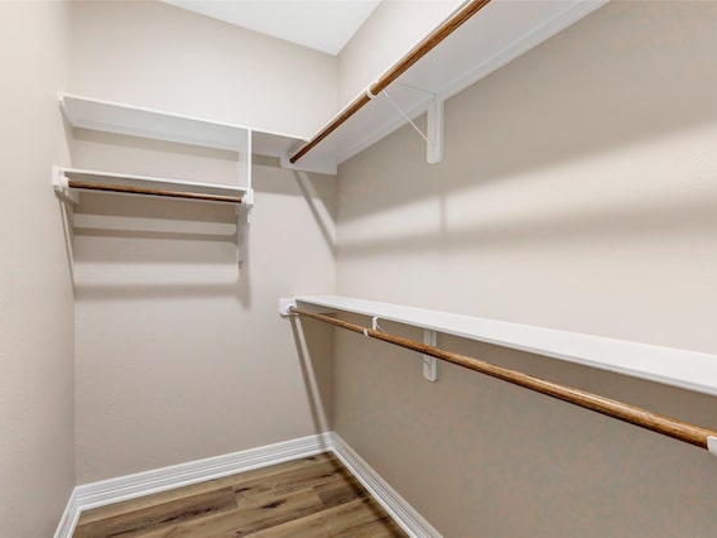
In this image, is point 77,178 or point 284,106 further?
point 284,106

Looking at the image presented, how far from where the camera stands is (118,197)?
1753 mm

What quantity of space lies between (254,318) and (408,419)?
1.04 m

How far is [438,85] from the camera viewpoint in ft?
4.35

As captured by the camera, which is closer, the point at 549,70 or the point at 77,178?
the point at 549,70

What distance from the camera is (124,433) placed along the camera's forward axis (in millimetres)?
1813

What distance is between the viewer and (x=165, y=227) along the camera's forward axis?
1.87 m

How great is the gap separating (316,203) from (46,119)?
4.21ft

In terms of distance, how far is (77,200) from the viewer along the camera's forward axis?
1661mm

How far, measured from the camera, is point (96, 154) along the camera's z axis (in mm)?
1717

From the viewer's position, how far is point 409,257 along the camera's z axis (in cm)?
158

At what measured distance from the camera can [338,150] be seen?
6.86 feet

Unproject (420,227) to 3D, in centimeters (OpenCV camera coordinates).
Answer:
(27, -18, 151)

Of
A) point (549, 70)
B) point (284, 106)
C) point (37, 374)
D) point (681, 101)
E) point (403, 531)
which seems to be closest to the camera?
point (681, 101)

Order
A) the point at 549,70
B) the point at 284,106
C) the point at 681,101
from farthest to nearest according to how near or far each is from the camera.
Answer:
the point at 284,106, the point at 549,70, the point at 681,101

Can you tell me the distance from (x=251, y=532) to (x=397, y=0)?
250 cm

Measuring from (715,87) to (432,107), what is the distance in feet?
2.90

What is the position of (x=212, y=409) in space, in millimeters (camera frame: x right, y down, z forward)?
(-806, 782, 1991)

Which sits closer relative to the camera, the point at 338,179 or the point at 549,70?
the point at 549,70

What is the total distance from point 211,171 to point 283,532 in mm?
1801

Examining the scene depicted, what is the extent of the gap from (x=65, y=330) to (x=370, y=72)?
1884 mm

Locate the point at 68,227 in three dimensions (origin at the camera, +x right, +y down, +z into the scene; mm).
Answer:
(-1274, -180, 1598)

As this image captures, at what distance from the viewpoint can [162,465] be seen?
1.89 m
